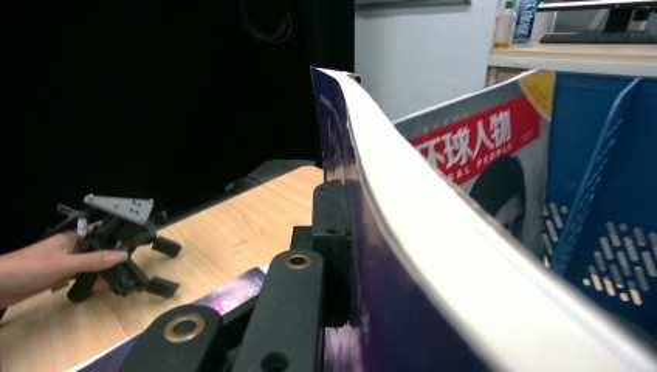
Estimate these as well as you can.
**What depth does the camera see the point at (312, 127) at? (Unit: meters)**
1.815m

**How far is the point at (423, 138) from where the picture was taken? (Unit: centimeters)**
24.4cm

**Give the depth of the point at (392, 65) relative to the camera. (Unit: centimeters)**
170.3cm

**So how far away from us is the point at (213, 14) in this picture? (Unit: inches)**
55.1in

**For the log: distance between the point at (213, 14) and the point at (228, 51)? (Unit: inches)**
6.3in

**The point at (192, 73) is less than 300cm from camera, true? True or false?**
True

